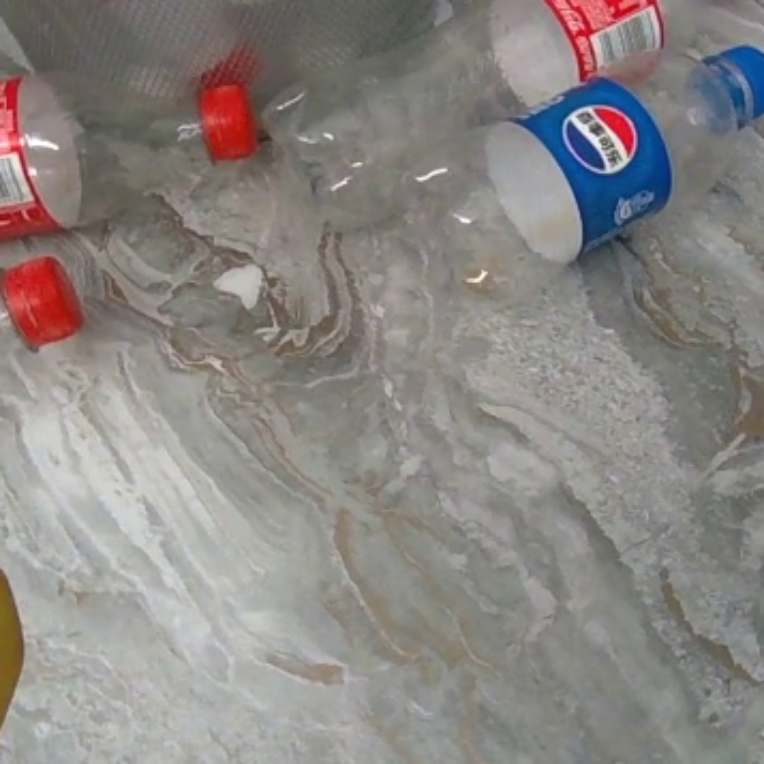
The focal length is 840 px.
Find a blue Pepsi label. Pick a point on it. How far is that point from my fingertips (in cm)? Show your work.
Where the fingertips would meet: pixel (431, 604), depth ≈ 9.3 cm
Blue Pepsi label: pixel (602, 135), depth ≈ 29.0 cm
Forward = object depth - fingertip depth = 29.0 - 9.3 = 19.7 cm
Right of the fingertips ≈ 6.1 cm
Down from the fingertips ≈ -8.8 cm
Distance = √(forward² + right² + down²) = √(19.7² + 6.1² + (-8.8)²) = 22.4 cm
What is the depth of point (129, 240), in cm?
35.1
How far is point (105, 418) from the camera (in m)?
0.30
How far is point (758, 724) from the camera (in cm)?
23.3
